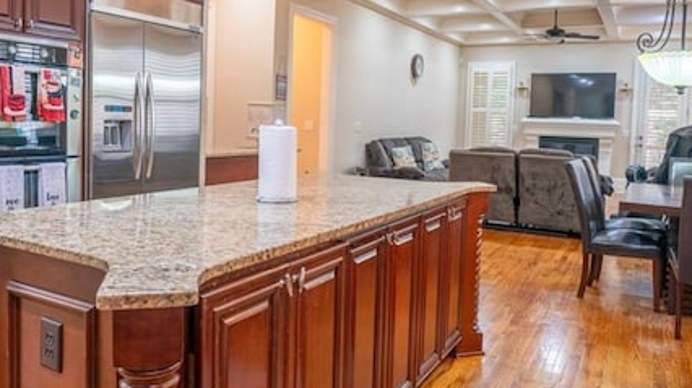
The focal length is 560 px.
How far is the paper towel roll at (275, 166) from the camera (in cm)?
221.1
